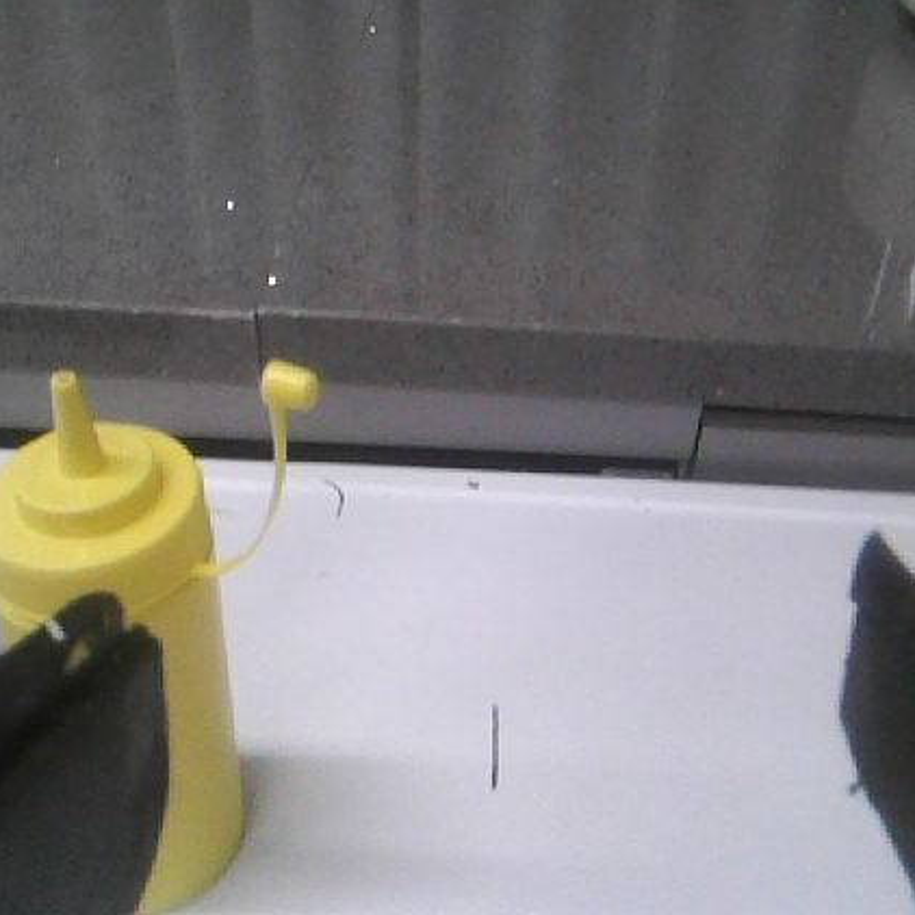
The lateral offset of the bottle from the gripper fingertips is 10.2 cm left.
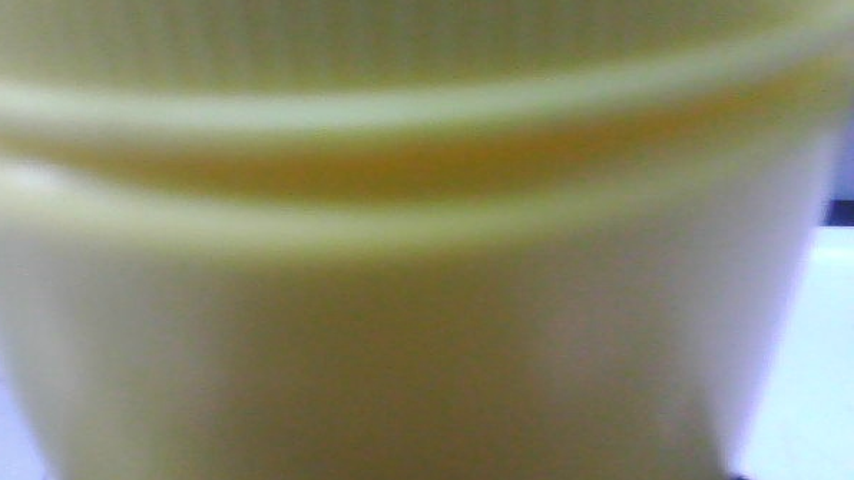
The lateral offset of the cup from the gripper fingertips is 1.0 cm left.
